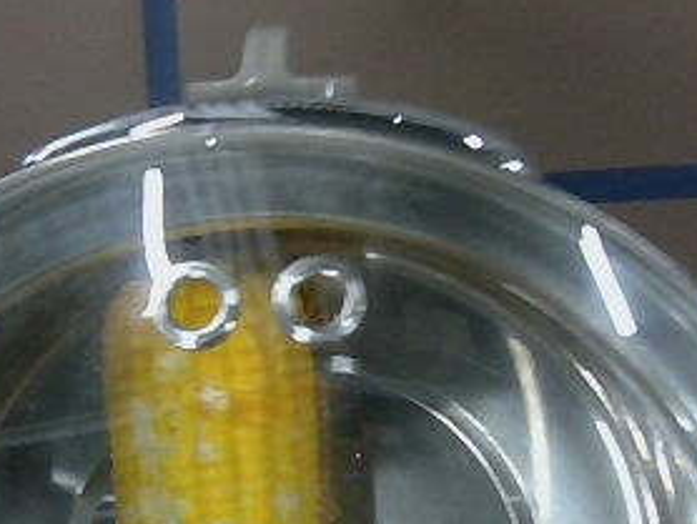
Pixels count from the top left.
<question>What's the camera's distance to pixel (56, 357) (inches)?</question>
<answer>10.7 inches</answer>
<question>Pixel (512, 221) — depth (inches)?</question>
<answer>9.1 inches</answer>
<question>What's the front-to-back distance from pixel (402, 164) to pixel (136, 56), relative to the camera (inches)?</question>
<answer>5.0 inches</answer>
<question>Give the depth of pixel (71, 299) relative to the camera. In inches, please.</question>
<answer>10.0 inches</answer>
<question>Pixel (557, 48) — depth (inches)?</question>
<answer>13.9 inches</answer>
<question>How far back from the lens is pixel (495, 106) (inches)?</question>
<answer>13.9 inches</answer>
<question>How far is pixel (136, 56) from pixel (512, 221) (inches)?</question>
<answer>6.6 inches</answer>
